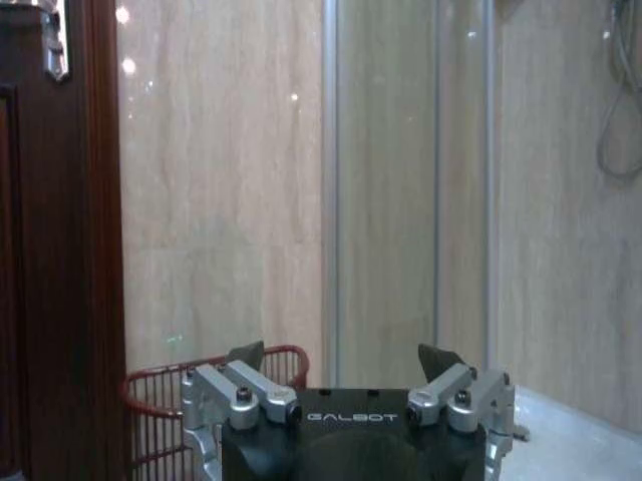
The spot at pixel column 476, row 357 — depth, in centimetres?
58.4 centimetres
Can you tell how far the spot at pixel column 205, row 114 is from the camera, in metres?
0.783 metres
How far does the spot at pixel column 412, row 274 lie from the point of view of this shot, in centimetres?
68.4 centimetres
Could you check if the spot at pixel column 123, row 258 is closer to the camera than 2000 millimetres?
Yes
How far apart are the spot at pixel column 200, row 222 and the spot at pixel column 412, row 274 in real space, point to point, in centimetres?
49.8 centimetres
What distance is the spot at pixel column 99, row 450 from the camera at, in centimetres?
68.1 centimetres
